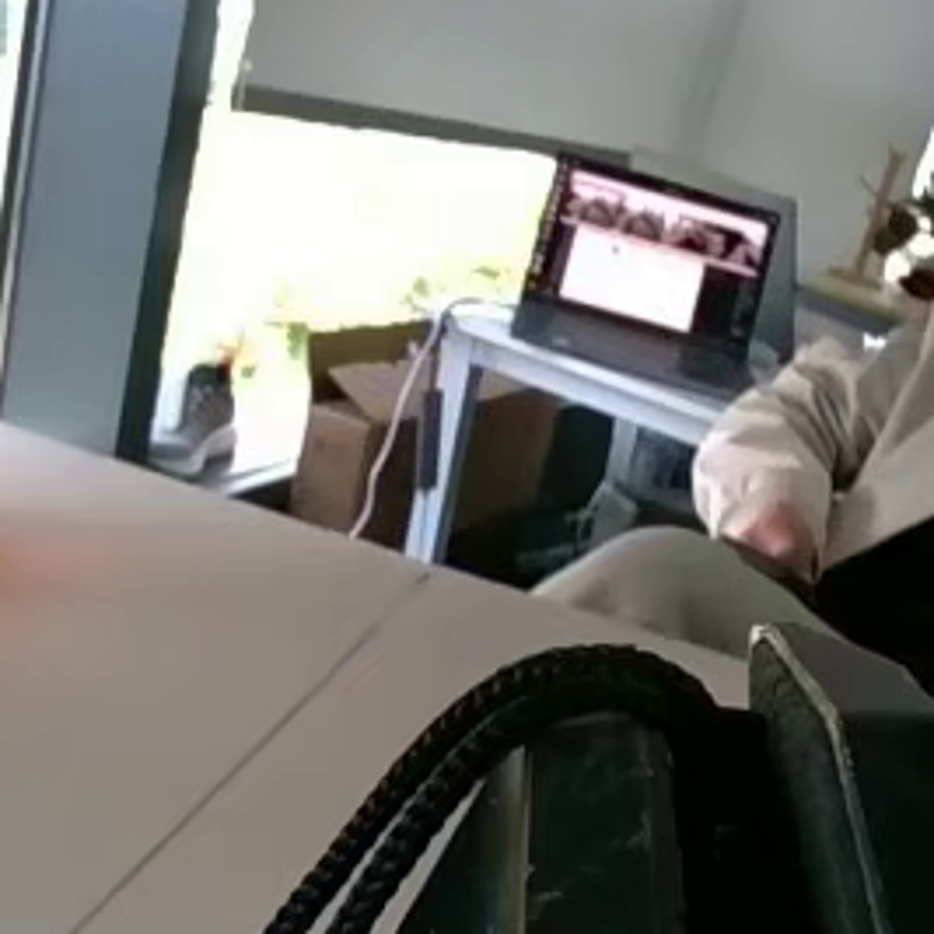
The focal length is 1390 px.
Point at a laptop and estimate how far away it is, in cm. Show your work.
Location: (648, 267)
Edges: (538, 245), (760, 305)
Size in pixels = √((760 - 538)² + (305 - 245)²) = 230 px
Physical size ≈ 27.4 cm
Distance = focal length × physical size / size in pixels = 1390 × 27.4 / 230 = 165.6 cm
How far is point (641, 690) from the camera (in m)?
0.085
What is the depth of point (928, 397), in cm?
110.6
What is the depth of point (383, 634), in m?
0.615
